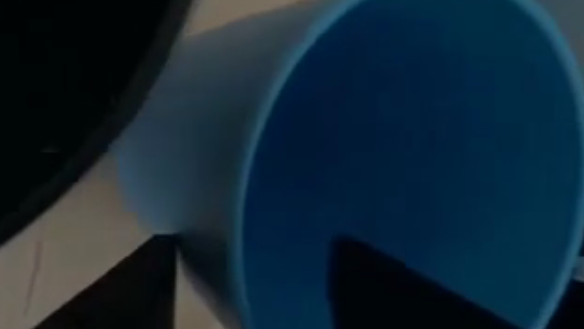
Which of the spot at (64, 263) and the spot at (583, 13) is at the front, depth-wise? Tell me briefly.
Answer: The nearer one is the spot at (64, 263).
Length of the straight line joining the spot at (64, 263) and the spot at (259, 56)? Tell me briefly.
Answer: Just about 11.1 centimetres.
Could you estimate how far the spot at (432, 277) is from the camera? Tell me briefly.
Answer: Roughly 13.6 centimetres from the viewpoint.
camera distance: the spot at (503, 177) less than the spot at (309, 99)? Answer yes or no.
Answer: yes
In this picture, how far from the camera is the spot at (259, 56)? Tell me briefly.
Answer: Approximately 9.4 centimetres.
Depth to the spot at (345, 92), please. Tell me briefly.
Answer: About 15.2 centimetres from the camera.
